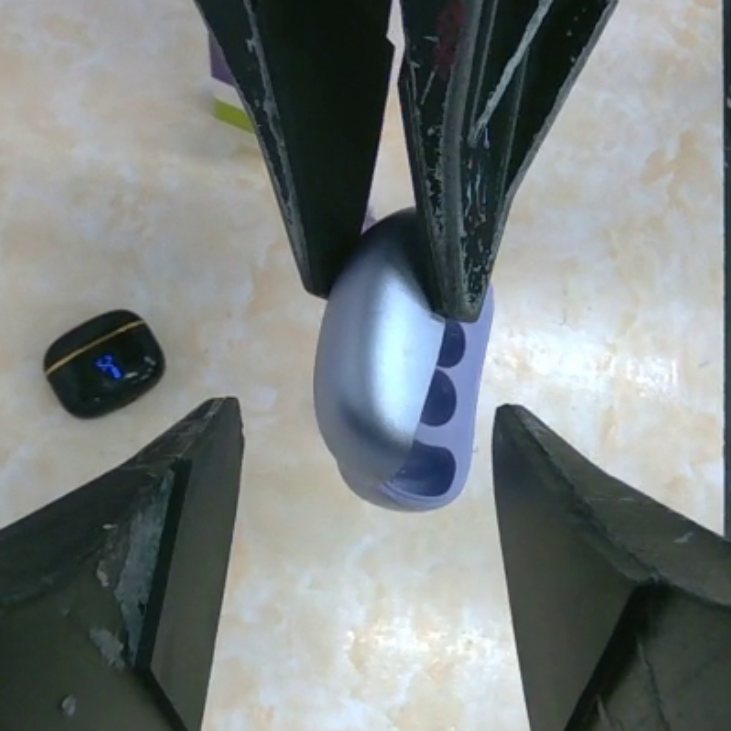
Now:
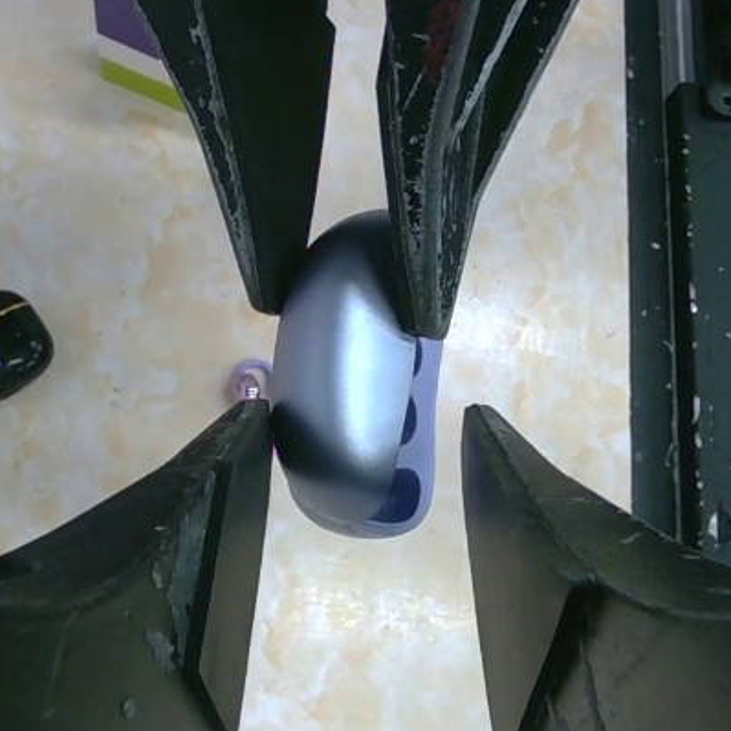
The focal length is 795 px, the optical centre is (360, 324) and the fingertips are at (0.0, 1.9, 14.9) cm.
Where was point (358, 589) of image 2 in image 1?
[442, 603]
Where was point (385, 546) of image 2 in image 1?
[467, 563]
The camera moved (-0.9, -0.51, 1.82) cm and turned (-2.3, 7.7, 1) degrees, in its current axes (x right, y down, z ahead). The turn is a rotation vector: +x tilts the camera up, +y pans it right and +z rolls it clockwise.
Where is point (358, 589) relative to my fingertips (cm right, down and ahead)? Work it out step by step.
Same point in image 1: (442, 603)
Lens distortion: small
With the camera's turn undone = (442, 603) rotated by (2.3, -7.7, -1) degrees = (339, 566)
Disparity in y = 566 - 589 = -23 px
Pixels from centre = 566 - 324 = 242 px
Depth = (focal length * move down - pixels from centre * move ahead) / disparity = (795 * (-0.51) - 242 * 1.82) / (-23) = (-405.45 - 440.44) / (-23) = -845.89 / (-23) = 36.8 cm
Right of the camera = (x - centre x) * depth / focal length = (358 - 360) * 36.8 / 795 = -0.1 cm
Down from the camera = (y - centre y) * depth / focal length = (589 - 324) * 36.8 / 795 = 12.3 cm
Offset = (right, down, depth) - fingertips = (-0.1, 12.3, 36.8) - (0.0, 1.9, 14.9) = (-0.1, 10.4, 21.9) cm
Is that point where the fingertips would close? no
